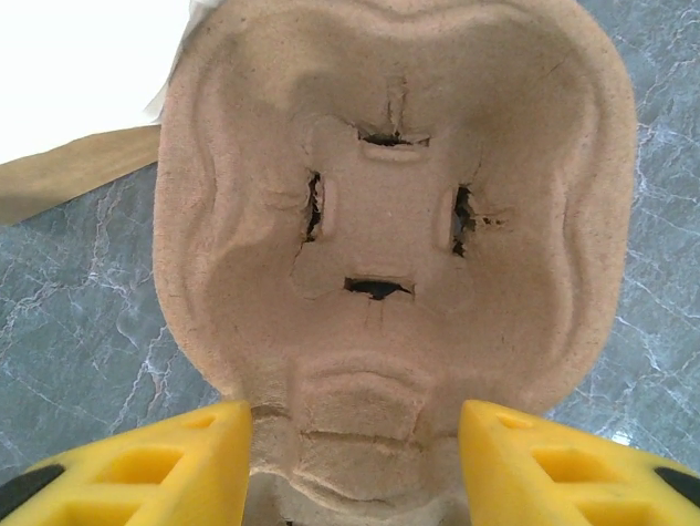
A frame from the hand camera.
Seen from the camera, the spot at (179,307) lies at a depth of 10.1 cm.
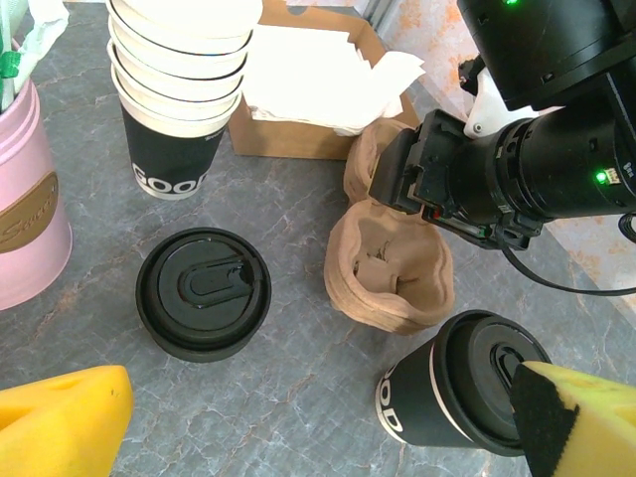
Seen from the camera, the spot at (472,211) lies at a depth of 24.3 cm.
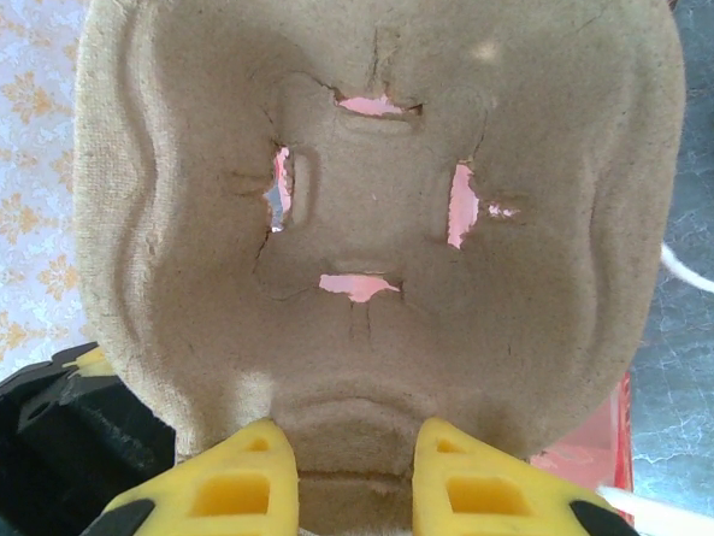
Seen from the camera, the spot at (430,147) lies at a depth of 10.9 cm.
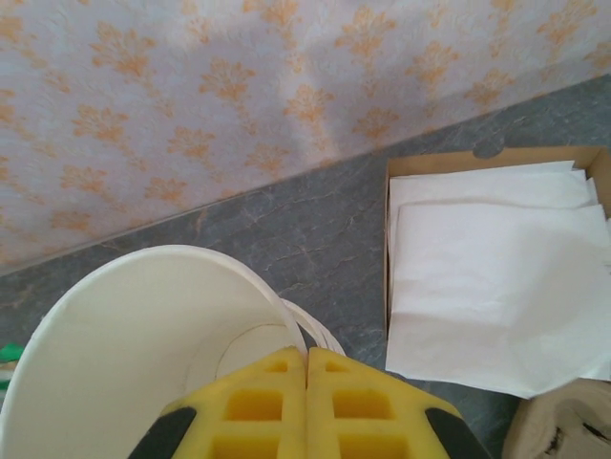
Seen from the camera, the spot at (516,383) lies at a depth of 27.5 cm.
